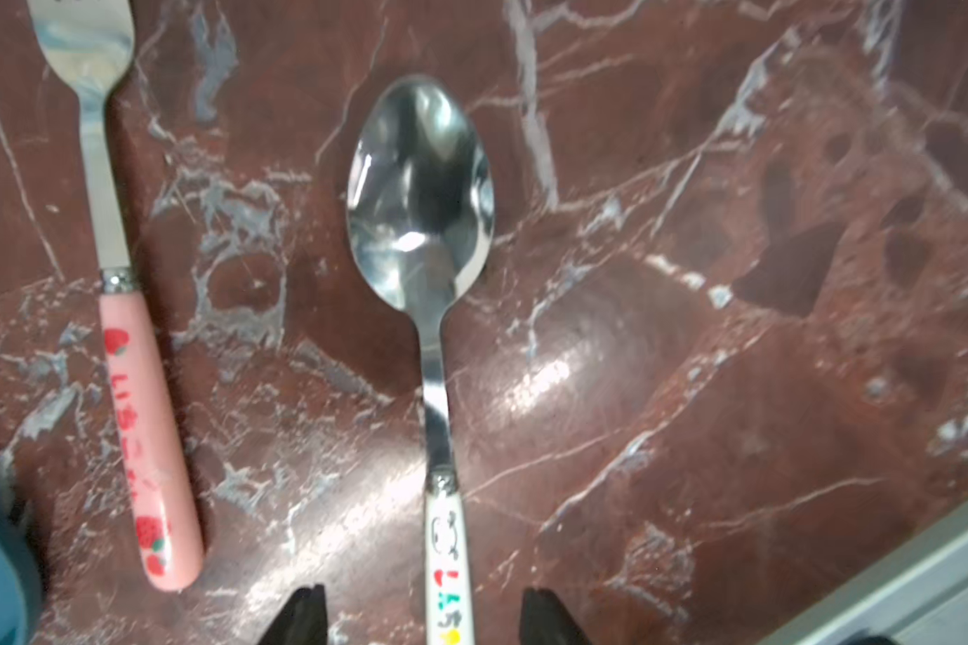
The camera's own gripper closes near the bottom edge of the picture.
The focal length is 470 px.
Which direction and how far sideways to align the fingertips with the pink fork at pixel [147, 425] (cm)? left: 7.3 centimeters
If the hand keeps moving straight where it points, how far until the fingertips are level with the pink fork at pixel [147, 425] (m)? about 0.040 meters
